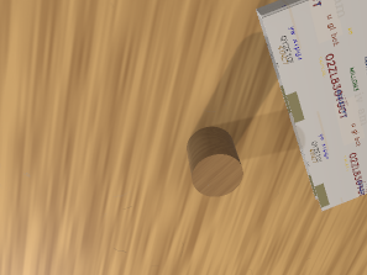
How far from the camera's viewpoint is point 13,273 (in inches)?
11.87

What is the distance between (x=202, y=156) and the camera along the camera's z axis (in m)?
0.239

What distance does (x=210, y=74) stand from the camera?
0.244 meters

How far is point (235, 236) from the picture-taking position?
0.999 feet

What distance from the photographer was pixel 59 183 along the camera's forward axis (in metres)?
0.271

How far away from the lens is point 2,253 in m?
0.293
